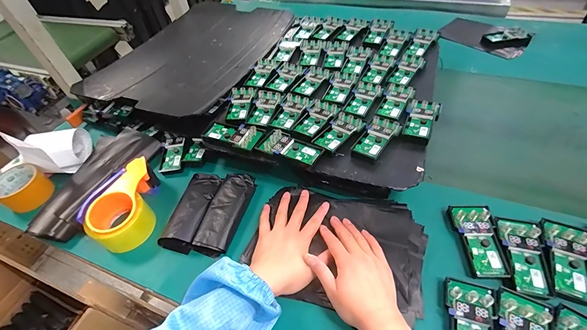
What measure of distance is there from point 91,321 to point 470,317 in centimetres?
55.8

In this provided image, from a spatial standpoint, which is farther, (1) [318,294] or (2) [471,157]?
(2) [471,157]

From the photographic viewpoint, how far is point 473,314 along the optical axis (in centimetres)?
38.7

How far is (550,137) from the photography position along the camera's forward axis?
624 mm

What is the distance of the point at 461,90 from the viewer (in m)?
0.72

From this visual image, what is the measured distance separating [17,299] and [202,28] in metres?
0.86

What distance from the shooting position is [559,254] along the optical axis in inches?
17.00

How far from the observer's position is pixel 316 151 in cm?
52.5

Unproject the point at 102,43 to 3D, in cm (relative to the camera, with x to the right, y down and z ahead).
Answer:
(-74.4, -47.5, 114.8)

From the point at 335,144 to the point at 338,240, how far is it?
0.18 meters

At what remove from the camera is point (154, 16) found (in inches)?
72.41

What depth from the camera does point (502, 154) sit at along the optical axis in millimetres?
638

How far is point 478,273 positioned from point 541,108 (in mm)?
478

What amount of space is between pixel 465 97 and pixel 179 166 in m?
0.69

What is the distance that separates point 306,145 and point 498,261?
0.35 meters

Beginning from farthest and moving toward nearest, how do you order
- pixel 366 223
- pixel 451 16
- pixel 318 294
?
1. pixel 451 16
2. pixel 366 223
3. pixel 318 294

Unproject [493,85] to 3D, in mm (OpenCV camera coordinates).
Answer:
(493, -196, 725)

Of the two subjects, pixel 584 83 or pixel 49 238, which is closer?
pixel 49 238

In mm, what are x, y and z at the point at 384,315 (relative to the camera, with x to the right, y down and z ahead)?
(112, 185, 362)

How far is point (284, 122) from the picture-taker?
60.1 cm

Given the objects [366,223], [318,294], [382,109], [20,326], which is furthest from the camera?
[20,326]

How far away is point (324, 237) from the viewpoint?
475 millimetres

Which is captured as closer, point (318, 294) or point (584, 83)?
point (318, 294)
